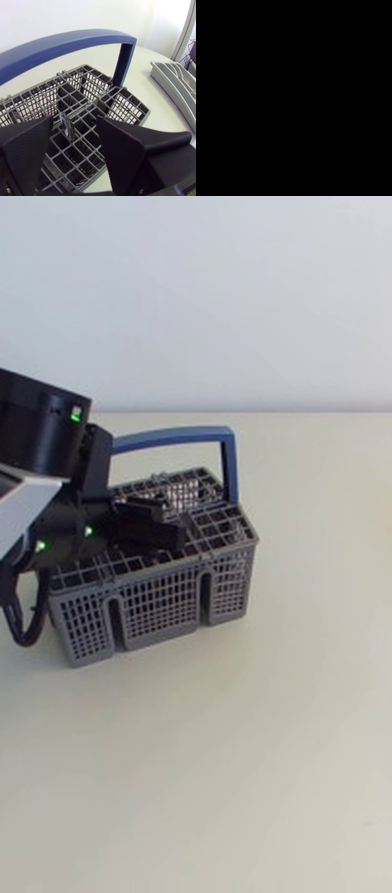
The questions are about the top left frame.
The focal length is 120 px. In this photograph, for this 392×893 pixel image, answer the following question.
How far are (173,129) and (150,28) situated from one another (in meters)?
0.744

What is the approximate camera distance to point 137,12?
604 mm

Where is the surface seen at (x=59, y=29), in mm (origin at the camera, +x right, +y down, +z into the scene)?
(-169, -319, 491)

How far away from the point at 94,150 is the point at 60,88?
104 mm

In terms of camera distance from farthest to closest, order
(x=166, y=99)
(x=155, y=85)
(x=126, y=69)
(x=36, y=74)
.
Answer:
(x=155, y=85) → (x=166, y=99) → (x=36, y=74) → (x=126, y=69)

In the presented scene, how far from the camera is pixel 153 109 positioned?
36.5 centimetres

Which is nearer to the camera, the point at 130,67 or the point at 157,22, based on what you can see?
the point at 130,67

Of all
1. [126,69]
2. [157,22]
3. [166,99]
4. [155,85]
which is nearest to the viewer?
[126,69]

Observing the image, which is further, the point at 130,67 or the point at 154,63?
the point at 130,67

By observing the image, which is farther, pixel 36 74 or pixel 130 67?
pixel 130 67

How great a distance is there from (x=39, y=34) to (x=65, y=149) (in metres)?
0.533

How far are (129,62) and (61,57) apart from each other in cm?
35.2

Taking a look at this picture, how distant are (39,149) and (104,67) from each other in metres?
0.423

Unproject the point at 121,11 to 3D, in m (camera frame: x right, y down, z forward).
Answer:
(0.153, -0.472, 0.557)

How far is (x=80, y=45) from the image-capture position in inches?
2.92

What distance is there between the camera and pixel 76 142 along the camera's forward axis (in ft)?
0.412

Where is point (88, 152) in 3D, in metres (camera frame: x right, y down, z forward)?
(-0.009, 0.060, 0.125)

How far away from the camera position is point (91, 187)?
187 millimetres

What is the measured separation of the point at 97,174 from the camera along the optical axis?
0.106m

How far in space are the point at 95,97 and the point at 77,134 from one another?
6.3 cm

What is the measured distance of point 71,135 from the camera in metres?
0.120

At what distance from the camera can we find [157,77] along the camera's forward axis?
0.461m

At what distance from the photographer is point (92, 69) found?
219 mm
